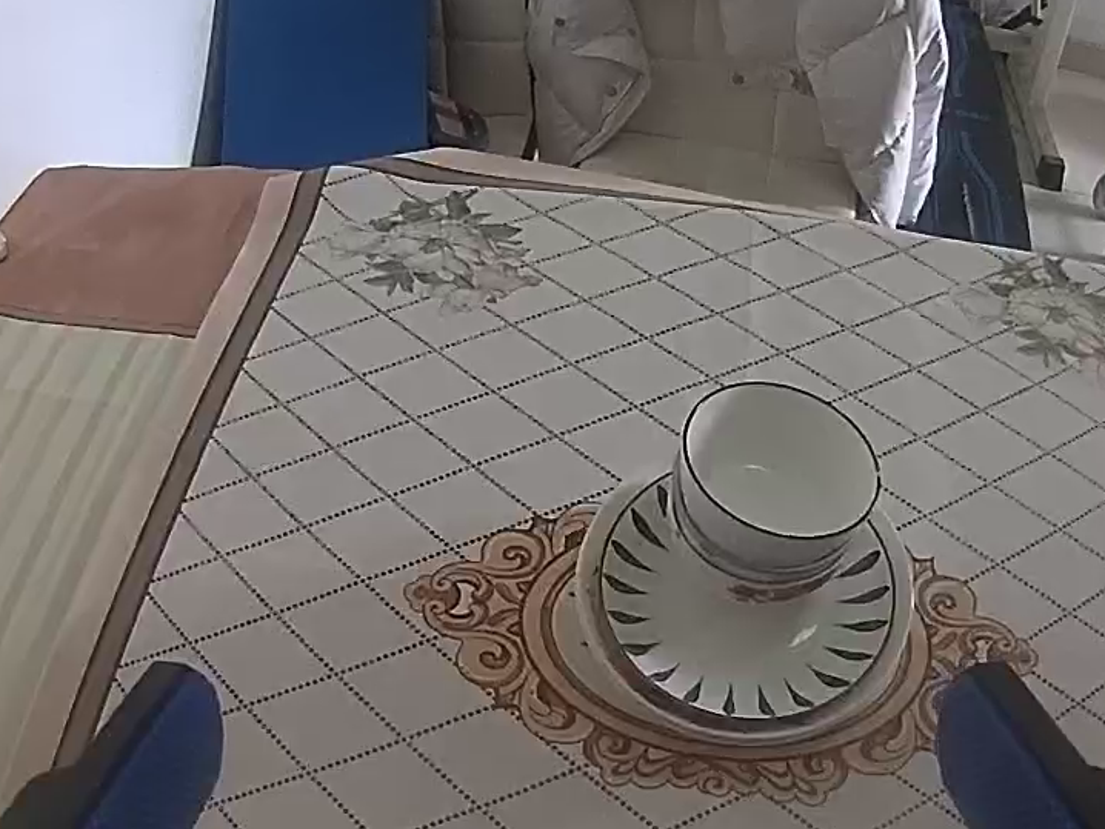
Q1. Poking the white bowl at (777,476) so it moves toward the image's vertical centre line: left or right side?
A1. Right.

Q2. For a narrow frame that holds only half the photo, left or right, which half should go in so the white bowl at (777,476) is excluded?
A2. Left.

